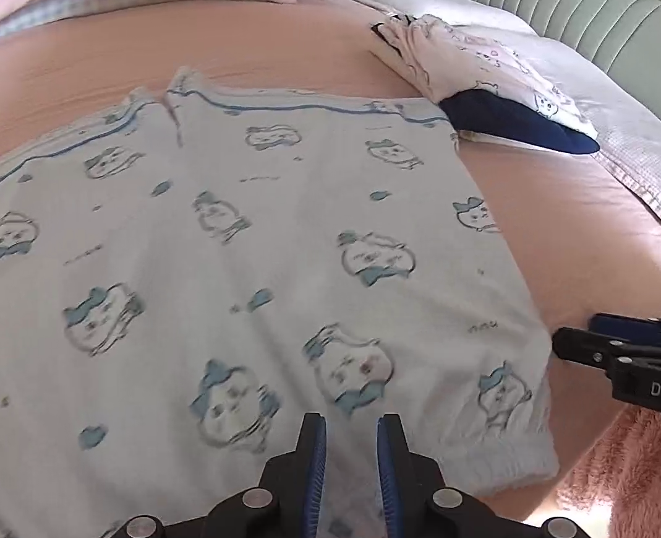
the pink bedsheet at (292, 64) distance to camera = 14.8 inches.
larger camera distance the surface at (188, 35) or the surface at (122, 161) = The surface at (188, 35).
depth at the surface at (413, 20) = 14.7 inches.
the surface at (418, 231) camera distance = 8.5 inches.
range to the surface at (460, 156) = 12.2 inches.
